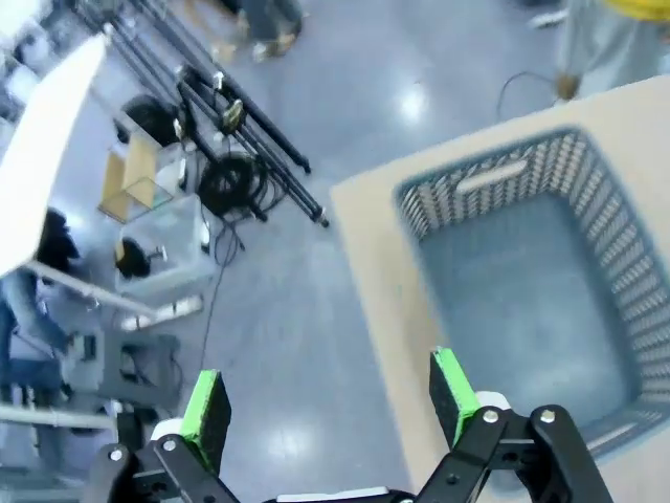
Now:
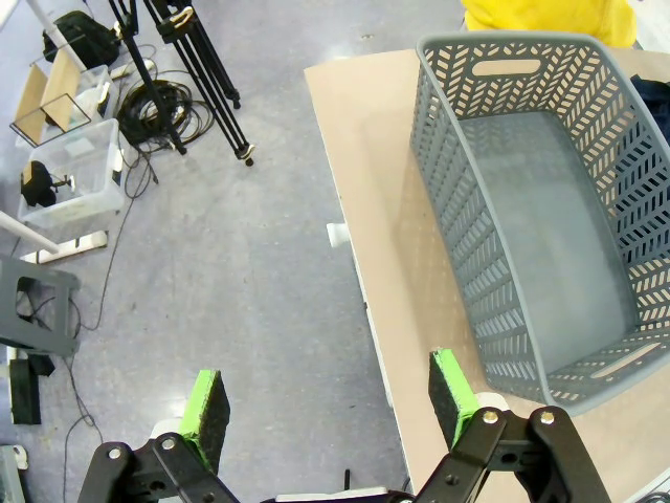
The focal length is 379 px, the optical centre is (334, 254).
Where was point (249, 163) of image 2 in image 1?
[325, 225]
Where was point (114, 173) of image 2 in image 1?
[202, 244]
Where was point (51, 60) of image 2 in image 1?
[127, 142]
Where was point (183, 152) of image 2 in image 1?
[264, 219]
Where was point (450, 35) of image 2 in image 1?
[425, 172]
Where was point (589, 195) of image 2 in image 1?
[593, 273]
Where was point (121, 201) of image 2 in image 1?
[213, 269]
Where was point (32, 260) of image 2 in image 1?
[133, 326]
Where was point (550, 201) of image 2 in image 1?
[549, 289]
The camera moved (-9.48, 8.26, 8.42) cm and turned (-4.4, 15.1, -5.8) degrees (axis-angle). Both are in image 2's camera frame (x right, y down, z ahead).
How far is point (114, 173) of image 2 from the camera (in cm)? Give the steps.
In image 1: (202, 244)
Lens distortion: too large to triangulate
Depth ≈ 131.1 cm
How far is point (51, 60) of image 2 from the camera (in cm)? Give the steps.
In image 1: (127, 142)
Lens distortion: too large to triangulate
Depth ≈ 132.2 cm
